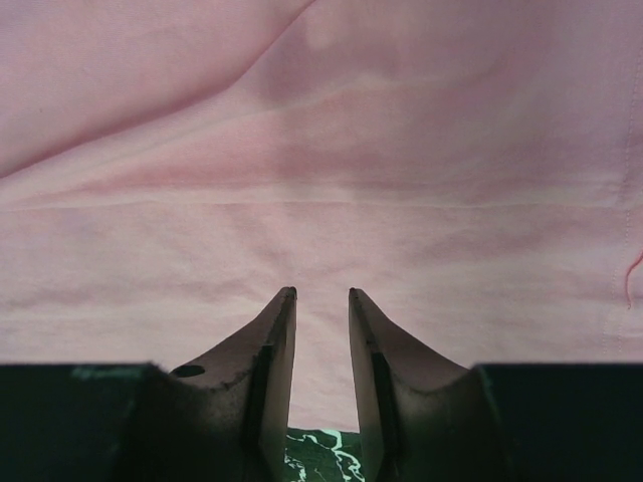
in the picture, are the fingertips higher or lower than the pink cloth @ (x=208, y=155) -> Lower.
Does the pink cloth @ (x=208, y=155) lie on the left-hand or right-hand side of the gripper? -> Left.
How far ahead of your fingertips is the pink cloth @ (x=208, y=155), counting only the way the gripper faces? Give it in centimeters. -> About 6.8 cm.
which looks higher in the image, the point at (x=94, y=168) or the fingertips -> The point at (x=94, y=168).
